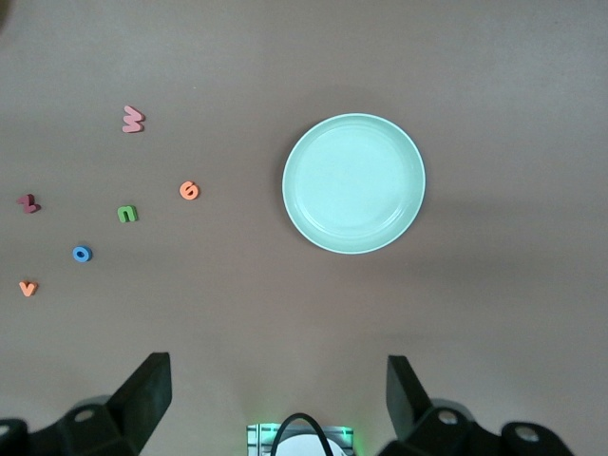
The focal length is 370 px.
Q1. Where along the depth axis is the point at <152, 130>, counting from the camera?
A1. Roughly 51.4 centimetres

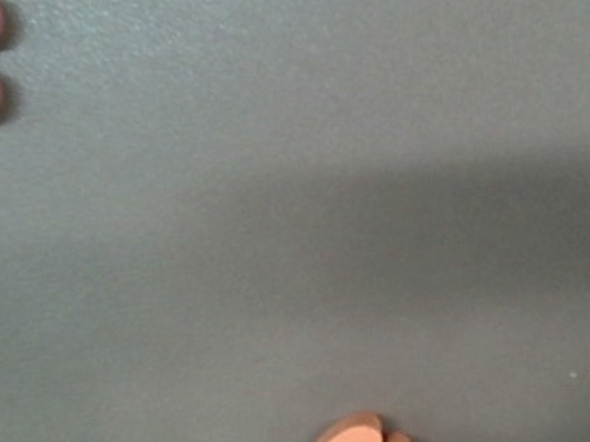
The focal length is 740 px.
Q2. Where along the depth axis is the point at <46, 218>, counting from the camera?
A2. Roughly 15.9 centimetres

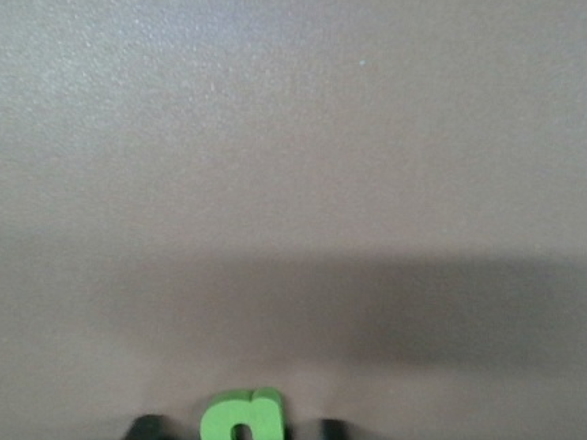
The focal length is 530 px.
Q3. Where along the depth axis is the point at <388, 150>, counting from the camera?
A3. Roughly 14.4 centimetres

